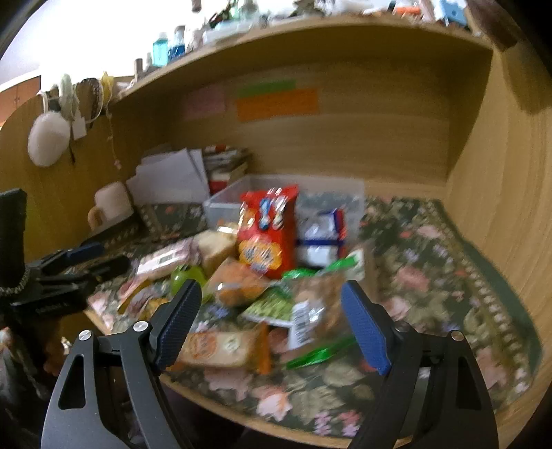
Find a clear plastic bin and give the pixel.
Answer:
[327,193]

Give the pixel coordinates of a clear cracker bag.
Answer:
(310, 307)

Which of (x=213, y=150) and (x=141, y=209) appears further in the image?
(x=213, y=150)

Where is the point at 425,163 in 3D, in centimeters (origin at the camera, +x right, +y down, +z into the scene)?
(35.2, -15.2, 37.7)

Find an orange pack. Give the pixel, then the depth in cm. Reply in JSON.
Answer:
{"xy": [220, 345], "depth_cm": 16.9}

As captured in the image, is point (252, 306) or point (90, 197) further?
point (90, 197)

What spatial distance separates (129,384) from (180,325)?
42 millimetres

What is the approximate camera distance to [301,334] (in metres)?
0.154

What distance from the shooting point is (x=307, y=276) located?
0.202 metres

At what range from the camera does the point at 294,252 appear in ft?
0.814

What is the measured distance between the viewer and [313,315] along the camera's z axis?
0.156 metres

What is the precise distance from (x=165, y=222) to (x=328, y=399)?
465mm

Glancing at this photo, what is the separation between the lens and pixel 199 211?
17.69 inches

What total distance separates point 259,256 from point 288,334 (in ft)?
0.331

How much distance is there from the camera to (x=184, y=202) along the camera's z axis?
1.523 feet

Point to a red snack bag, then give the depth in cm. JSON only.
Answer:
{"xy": [267, 229], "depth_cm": 25.3}

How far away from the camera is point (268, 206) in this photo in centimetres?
25.1

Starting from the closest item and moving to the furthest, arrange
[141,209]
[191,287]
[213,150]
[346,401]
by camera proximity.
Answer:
[191,287]
[346,401]
[141,209]
[213,150]

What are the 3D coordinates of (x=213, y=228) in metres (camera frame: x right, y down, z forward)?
(-0.100, -0.003, 0.369)

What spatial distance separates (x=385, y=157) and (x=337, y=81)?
0.199 m

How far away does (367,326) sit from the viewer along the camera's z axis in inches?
3.05
